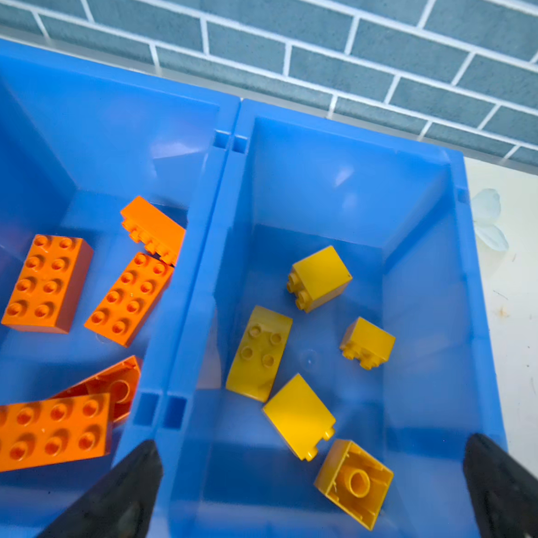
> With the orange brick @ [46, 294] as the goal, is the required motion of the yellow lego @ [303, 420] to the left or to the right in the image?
left
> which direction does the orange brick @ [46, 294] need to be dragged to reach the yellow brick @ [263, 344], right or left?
right
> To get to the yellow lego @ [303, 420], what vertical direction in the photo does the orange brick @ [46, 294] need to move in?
down
